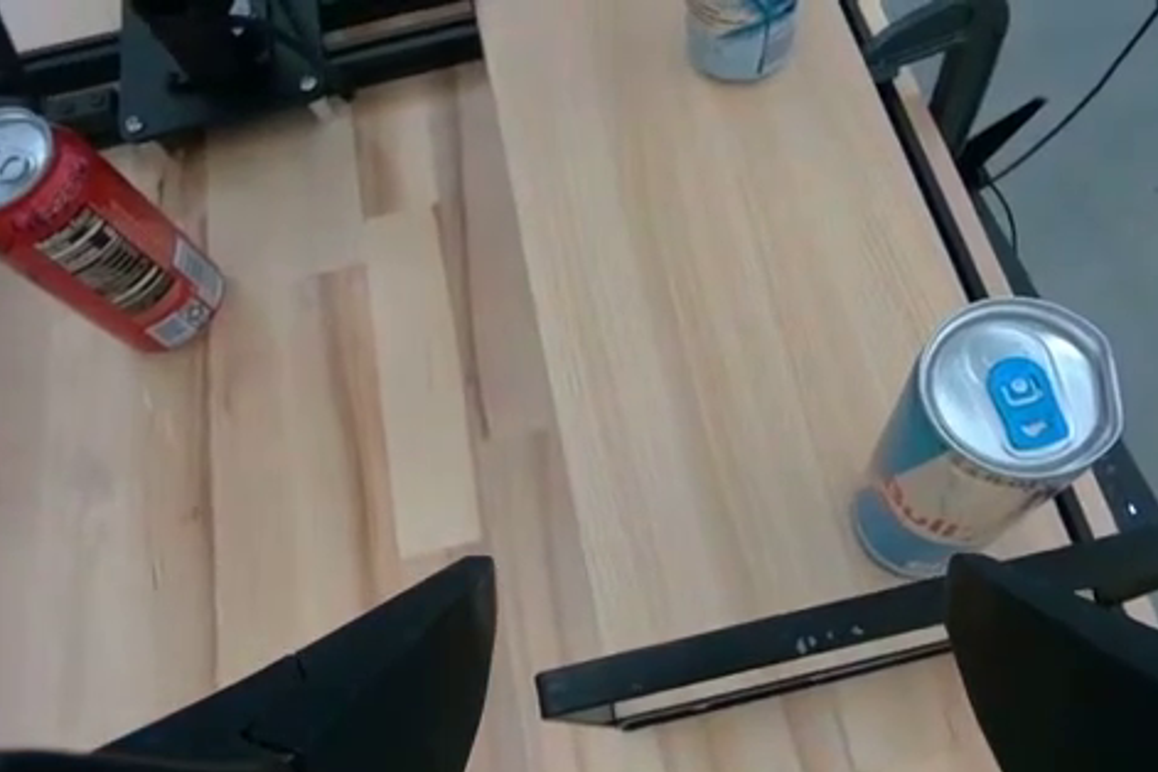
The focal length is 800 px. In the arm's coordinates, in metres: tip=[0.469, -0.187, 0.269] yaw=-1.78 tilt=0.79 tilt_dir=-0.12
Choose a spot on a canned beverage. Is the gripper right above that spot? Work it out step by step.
Canned beverage: at (1001, 426)
Spot straight below the gripper: (735, 678)
Gap right in the image ≈ 0.071 m
Gap up in the image ≈ 0.062 m
Image right, in the arm's axes = (cos(yaw), sin(yaw)) = (cos(-1.78), sin(-1.78)) = (-0.208, -0.978)
Image up, in the arm's axes = (-sin(yaw), cos(yaw)) = (0.978, -0.208)
Move = gap right × image right + gap up × image up = 0.071 × (-0.208, -0.978) + 0.062 × (0.978, -0.208) = (0.046, -0.082) m
Target = tip + move = (0.469, -0.187) + (0.046, -0.082) = (0.515, -0.269) m
Distance to move = √(0.046² + (-0.082)²) = 0.094 m
Lined up (within 0.02 m)? 0.094 ≥ 0.02, so no
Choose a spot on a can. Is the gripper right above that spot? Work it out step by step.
Can: at (35, 197)
Spot straight below the gripper: (735, 678)
Gap right in the image ≈ -0.285 m
Gap up in the image ≈ 0.203 m
Image right, in the arm's axes = (cos(yaw), sin(yaw)) = (cos(-1.78), sin(-1.78)) = (-0.208, -0.978)
Image up, in the arm's axes = (-sin(yaw), cos(yaw)) = (0.978, -0.208)
Move = gap right × image right + gap up × image up = -0.285 × (-0.208, -0.978) + 0.203 × (0.978, -0.208) = (0.258, 0.237) m
Target = tip + move = (0.469, -0.187) + (0.258, 0.237) = (0.727, 0.050) m
Distance to move = √(0.258² + 0.237²) = 0.350 m
Lined up (within 0.02 m)? 0.350 ≥ 0.02, so no
